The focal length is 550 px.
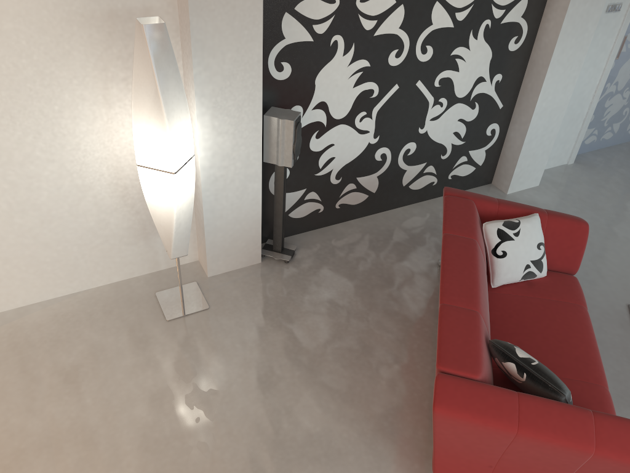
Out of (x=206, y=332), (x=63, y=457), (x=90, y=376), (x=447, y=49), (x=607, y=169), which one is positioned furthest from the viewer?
(x=607, y=169)

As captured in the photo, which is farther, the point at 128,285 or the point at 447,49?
the point at 447,49

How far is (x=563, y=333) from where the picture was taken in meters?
3.01

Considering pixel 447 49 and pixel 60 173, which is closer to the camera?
pixel 60 173

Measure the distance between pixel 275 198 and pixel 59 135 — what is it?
54.3 inches

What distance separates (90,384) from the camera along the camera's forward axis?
3.02 meters

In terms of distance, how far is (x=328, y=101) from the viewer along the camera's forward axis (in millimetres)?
3665

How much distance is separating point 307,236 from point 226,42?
5.68 feet

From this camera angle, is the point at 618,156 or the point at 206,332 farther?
the point at 618,156

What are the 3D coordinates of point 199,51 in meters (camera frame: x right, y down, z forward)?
(-0.61, -0.97, 2.85)

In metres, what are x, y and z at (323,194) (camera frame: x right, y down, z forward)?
(0.06, -0.32, 4.13)

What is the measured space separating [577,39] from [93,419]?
4.23m

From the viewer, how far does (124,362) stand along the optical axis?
3.15m

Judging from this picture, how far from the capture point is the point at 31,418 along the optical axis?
2827mm

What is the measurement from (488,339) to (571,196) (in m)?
2.90

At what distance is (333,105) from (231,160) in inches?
33.4

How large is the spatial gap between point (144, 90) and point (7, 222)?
1.20 m

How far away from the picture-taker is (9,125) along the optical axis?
2810 millimetres

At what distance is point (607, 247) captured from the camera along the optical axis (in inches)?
172

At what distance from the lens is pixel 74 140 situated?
3012 millimetres

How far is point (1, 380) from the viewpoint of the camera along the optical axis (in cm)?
300

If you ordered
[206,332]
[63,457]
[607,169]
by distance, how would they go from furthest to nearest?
[607,169]
[206,332]
[63,457]

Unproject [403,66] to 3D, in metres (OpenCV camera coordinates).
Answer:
(0.62, -1.18, 3.80)
